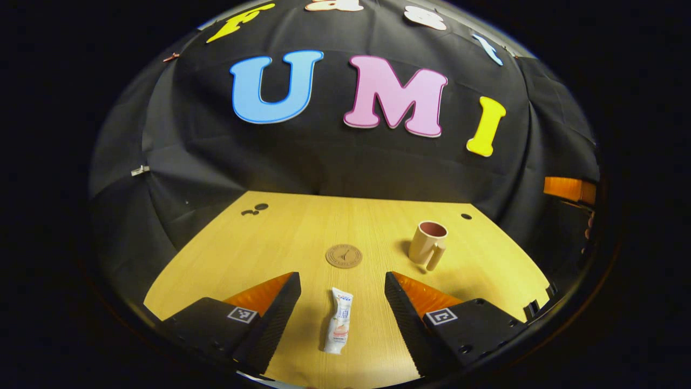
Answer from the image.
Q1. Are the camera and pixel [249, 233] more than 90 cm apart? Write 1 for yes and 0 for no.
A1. 0

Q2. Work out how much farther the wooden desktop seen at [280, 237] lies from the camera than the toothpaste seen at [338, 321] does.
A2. From the camera, the wooden desktop seen at [280, 237] is more distant than the toothpaste seen at [338, 321] by 22.1 cm.

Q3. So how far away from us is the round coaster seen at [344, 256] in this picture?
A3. The estimated depth of the round coaster seen at [344, 256] from the camera is 40.2 cm.

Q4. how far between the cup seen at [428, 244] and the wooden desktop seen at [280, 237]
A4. A straight line from the cup seen at [428, 244] to the wooden desktop seen at [280, 237] would be 37.7 cm long.

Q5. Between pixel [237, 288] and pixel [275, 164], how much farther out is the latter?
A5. Seen from the camera, pixel [275, 164] lies further off than pixel [237, 288] by about 32.6 cm.

